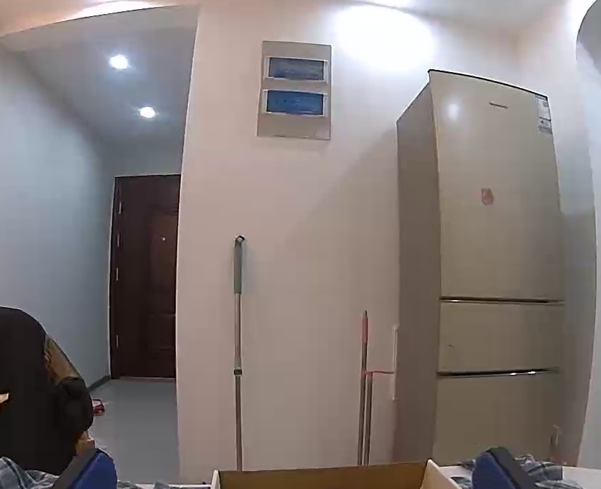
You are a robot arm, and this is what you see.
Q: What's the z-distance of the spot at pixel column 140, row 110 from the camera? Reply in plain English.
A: It's about 3.39 meters away.
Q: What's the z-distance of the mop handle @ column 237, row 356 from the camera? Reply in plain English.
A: It's about 1.70 meters away.
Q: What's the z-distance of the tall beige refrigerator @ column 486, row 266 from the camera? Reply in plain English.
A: It's about 1.36 meters away.
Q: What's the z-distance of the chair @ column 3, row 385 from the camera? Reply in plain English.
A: It's about 1.13 meters away.
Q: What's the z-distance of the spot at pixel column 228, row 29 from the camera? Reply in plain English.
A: It's about 1.90 meters away.
